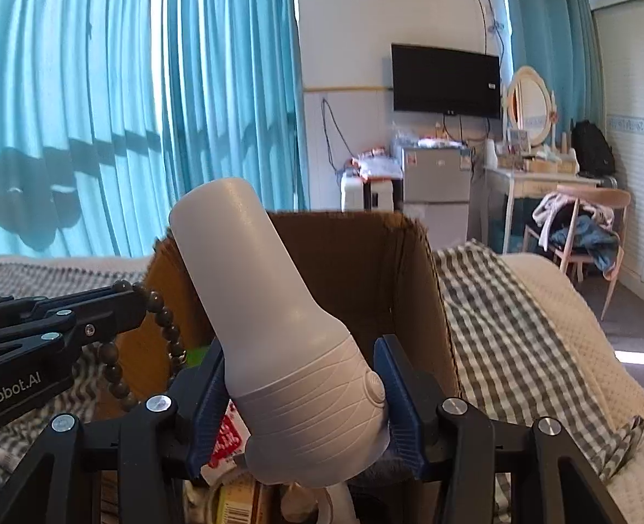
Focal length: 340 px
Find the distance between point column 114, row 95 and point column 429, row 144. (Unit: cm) 168.9 cm
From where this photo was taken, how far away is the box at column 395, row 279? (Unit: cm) 32.4 cm
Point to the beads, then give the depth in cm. column 167, row 327, 16.9 cm
